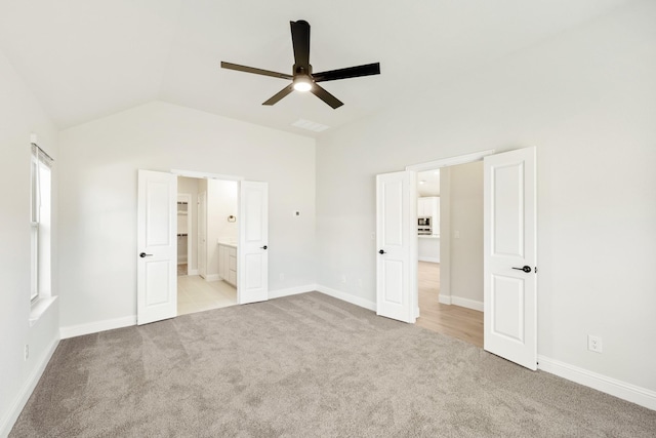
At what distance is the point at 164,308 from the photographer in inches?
165

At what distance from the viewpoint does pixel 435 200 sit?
11156mm

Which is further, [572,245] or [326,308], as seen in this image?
[326,308]

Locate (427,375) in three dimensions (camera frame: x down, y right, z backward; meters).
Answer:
(1.45, 0.93, -2.67)

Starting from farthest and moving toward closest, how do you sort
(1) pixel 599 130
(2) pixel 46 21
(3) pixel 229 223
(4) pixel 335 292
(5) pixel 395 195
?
(3) pixel 229 223, (4) pixel 335 292, (5) pixel 395 195, (1) pixel 599 130, (2) pixel 46 21

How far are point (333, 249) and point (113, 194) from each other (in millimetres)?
3532

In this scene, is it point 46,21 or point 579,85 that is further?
point 579,85

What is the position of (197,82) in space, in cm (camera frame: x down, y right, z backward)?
(-173, -166, -366)

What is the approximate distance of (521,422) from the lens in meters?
2.06

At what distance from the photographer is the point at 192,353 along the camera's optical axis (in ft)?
10.3

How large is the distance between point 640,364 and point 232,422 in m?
3.19

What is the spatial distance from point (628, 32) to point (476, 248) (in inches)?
121

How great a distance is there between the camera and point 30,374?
8.04 ft

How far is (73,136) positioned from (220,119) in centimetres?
195

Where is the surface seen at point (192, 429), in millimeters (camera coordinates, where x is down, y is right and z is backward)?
(1450, -937, -1991)

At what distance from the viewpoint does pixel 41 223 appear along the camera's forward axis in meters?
3.24

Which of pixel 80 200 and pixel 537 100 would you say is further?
pixel 80 200

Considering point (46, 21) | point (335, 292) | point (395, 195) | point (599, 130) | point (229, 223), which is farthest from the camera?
point (229, 223)

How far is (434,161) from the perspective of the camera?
149 inches

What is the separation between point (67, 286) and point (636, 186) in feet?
19.8

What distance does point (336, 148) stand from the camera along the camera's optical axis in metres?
5.43

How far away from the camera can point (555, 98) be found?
2738 millimetres

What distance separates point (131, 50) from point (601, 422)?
189 inches
